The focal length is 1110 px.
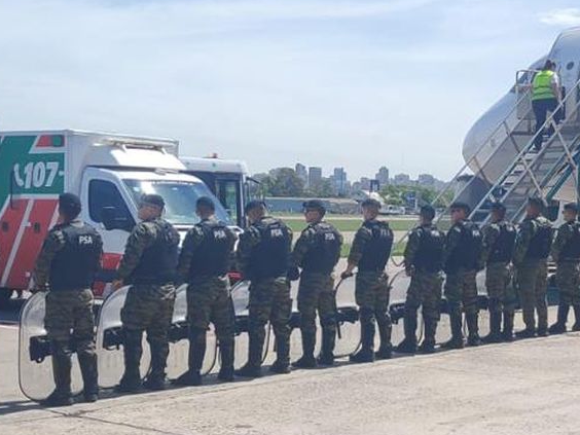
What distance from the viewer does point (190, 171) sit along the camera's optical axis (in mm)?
21286

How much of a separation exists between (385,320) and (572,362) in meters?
2.09

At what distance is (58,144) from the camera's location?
1732 centimetres

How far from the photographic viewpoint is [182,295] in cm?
1139

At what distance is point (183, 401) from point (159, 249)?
1.35 m

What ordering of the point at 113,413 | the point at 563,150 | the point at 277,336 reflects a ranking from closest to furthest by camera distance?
the point at 113,413
the point at 277,336
the point at 563,150

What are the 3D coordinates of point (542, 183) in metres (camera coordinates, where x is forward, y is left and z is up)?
(19.32, -4.46, 0.61)

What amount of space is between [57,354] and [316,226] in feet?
9.95

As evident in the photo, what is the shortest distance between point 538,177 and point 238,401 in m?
11.3

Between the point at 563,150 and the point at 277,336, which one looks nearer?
the point at 277,336

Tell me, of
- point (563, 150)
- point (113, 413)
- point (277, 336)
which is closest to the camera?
point (113, 413)

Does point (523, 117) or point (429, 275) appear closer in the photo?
point (429, 275)

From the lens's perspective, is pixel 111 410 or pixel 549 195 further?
pixel 549 195

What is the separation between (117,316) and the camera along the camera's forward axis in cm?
1034

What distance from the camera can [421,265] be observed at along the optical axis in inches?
495

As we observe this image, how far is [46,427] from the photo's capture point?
8.65 meters

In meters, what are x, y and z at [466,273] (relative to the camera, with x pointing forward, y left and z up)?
(13.00, -2.08, -0.66)

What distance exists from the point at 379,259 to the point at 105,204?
6283mm

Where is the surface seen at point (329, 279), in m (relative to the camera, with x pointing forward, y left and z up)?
(11.65, -0.42, -0.65)

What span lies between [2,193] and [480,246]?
848 cm

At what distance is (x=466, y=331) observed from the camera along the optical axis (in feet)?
47.2

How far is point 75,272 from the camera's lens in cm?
950

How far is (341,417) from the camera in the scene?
28.7 ft
